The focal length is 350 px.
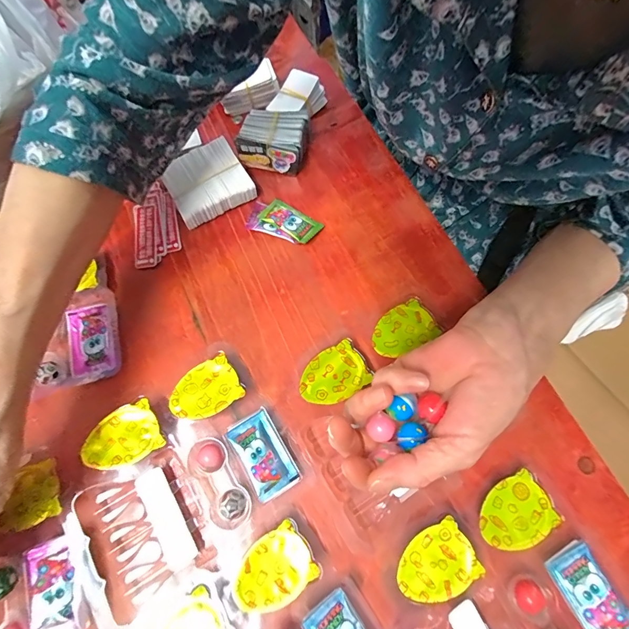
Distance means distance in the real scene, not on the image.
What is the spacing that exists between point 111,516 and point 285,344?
173 mm

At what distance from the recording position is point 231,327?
0.978 ft

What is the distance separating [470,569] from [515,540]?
3.5cm

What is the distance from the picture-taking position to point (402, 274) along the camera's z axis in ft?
1.013

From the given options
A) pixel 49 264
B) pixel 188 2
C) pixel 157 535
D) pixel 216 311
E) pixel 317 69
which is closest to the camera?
pixel 188 2

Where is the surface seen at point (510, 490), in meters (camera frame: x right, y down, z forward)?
(0.132, 0.119, 0.237)

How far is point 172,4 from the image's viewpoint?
7.24 inches

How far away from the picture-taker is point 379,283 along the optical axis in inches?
12.13

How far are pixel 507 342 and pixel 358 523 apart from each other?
0.159m

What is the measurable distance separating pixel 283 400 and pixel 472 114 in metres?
0.241

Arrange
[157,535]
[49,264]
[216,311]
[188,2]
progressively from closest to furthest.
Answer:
[188,2], [49,264], [157,535], [216,311]

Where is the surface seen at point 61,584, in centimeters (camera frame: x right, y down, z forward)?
(-16.3, 17.5, 22.5)

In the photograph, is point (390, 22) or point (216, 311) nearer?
point (390, 22)

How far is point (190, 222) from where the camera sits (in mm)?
317

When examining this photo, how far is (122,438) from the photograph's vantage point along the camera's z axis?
0.251 meters

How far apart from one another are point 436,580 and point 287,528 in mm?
99

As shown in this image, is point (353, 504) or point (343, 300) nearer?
point (353, 504)

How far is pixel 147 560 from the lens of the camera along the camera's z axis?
23.6cm

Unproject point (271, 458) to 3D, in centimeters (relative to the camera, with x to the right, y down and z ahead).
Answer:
(-3.0, 10.2, 24.9)

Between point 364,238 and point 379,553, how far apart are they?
0.248 m

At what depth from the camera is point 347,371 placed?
0.871 feet

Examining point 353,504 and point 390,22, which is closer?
point 390,22

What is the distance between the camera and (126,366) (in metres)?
0.288
